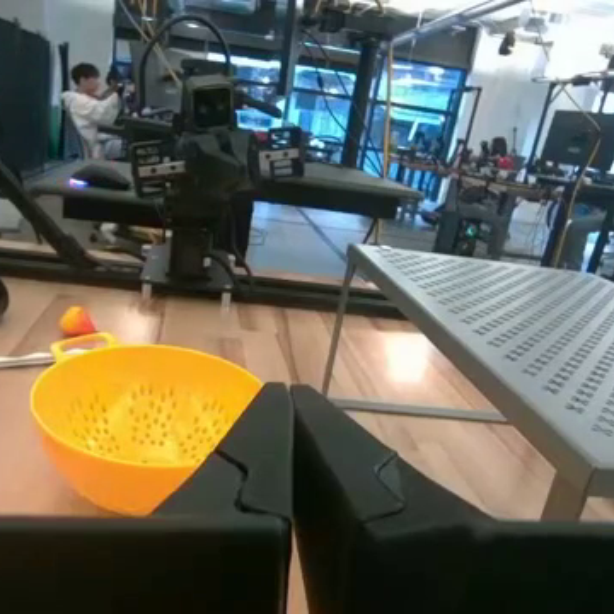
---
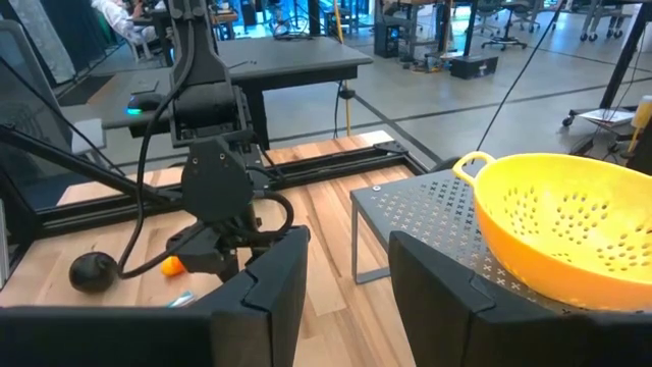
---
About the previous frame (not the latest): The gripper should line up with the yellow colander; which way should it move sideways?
left
